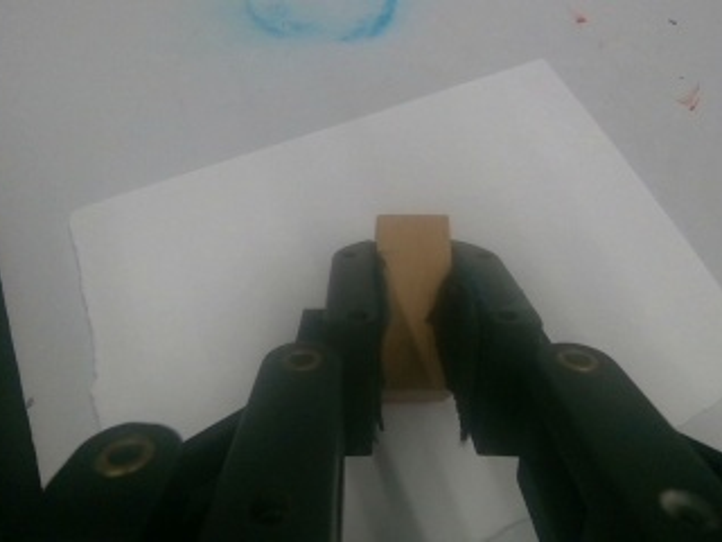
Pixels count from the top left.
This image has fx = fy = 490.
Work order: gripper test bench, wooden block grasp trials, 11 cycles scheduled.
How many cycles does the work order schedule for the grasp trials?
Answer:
The work order schedules 11 cycles.
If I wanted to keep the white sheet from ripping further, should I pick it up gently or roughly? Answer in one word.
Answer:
Gently
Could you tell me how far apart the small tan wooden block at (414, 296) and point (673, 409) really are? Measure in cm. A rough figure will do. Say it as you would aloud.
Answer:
seven centimetres
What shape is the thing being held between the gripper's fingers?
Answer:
It is a rectangular block, longer than it is wide.
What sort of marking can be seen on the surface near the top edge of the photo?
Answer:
There is a smudgy blue curved mark on the surface there.
